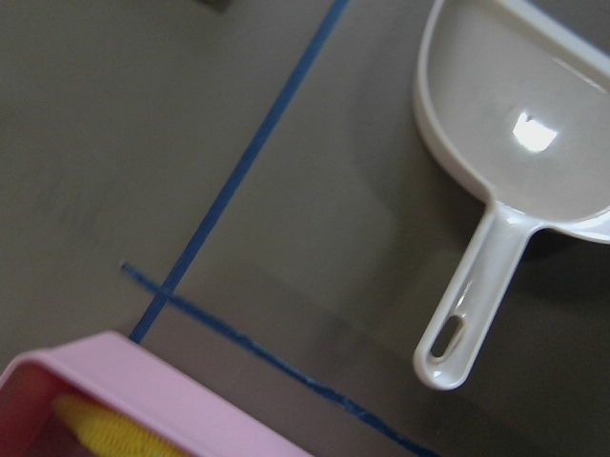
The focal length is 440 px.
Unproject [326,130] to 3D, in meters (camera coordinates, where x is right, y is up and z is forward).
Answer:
(0.016, 0.078, 0.346)

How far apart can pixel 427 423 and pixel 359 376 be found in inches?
2.57

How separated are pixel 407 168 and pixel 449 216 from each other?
51 mm

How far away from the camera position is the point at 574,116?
0.352 meters

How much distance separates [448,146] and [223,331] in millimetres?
224

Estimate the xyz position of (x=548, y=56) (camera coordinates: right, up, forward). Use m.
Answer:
(0.193, 0.139, 0.352)

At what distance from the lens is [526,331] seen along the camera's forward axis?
351 millimetres

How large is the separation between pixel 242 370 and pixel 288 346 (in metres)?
0.040

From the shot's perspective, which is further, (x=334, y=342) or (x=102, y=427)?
(x=334, y=342)

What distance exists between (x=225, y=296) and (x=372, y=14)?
24.9 cm

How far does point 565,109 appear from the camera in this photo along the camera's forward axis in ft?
1.153

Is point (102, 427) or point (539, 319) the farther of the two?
point (539, 319)

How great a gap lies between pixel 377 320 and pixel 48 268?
0.257m

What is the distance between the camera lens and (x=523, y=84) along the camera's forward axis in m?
0.350

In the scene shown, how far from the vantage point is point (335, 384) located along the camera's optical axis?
34.6 centimetres

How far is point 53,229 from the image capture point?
0.339 metres

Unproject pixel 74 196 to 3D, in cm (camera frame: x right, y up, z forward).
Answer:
(-17.6, 2.6, 33.9)

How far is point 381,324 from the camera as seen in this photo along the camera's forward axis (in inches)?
13.68

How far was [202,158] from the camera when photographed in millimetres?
343

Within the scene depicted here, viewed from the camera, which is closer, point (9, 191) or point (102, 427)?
point (102, 427)

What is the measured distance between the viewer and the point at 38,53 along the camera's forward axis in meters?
0.338
